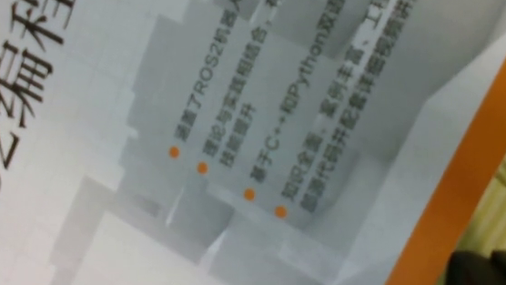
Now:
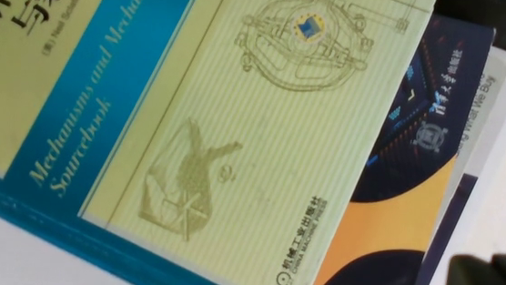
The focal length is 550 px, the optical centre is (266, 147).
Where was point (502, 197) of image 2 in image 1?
out of view
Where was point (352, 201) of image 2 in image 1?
out of view
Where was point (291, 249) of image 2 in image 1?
out of view
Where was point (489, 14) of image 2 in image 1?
out of view
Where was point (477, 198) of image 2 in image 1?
out of view
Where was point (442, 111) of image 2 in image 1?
out of view
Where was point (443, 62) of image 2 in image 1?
out of view
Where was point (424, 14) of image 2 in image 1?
out of view
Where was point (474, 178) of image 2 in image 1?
out of view
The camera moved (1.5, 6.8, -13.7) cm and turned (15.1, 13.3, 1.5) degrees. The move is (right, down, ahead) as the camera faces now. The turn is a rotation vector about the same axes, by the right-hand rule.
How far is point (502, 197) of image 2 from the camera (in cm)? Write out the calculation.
Match in image 1: out of view, so can't triangulate
Depth ≈ 36.0 cm
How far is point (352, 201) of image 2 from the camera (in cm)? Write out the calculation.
Match in image 1: out of view, so can't triangulate
Depth ≈ 27.1 cm
